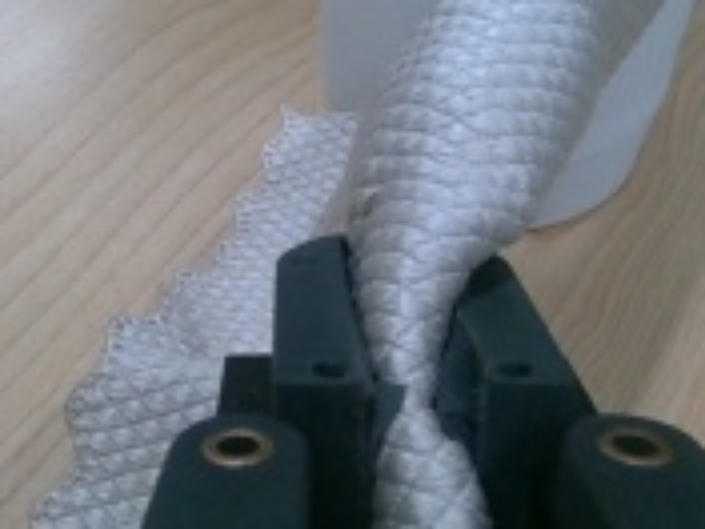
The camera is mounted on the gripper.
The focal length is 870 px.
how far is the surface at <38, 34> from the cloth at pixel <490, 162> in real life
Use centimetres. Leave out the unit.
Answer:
20.4
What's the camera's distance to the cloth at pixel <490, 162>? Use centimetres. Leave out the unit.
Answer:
10.0
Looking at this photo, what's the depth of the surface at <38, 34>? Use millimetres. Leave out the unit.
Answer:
259
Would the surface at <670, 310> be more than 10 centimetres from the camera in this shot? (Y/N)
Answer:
Y.
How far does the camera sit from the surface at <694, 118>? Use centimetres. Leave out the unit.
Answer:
23.9
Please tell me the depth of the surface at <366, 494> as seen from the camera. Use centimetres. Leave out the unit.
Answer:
8.2
